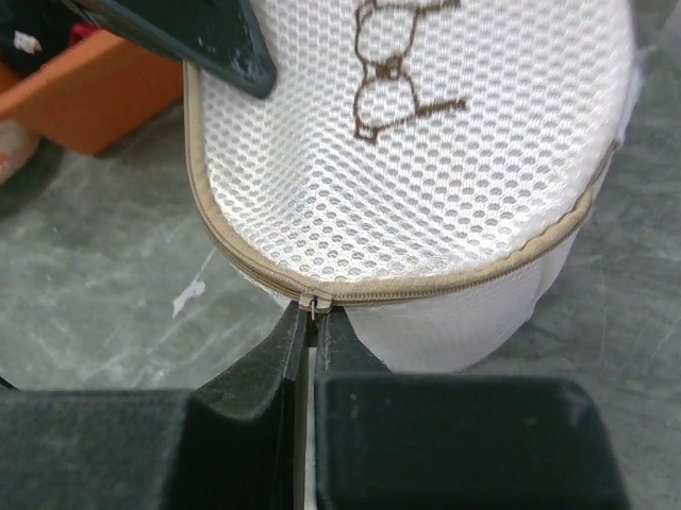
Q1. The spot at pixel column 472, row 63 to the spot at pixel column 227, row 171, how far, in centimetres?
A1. 9

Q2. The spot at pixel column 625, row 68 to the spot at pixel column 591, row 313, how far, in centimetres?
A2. 19

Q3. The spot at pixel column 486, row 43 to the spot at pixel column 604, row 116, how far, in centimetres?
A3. 5

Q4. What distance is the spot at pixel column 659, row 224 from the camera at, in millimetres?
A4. 301

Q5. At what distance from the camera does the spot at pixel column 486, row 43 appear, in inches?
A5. 6

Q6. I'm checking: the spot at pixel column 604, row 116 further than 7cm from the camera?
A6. yes

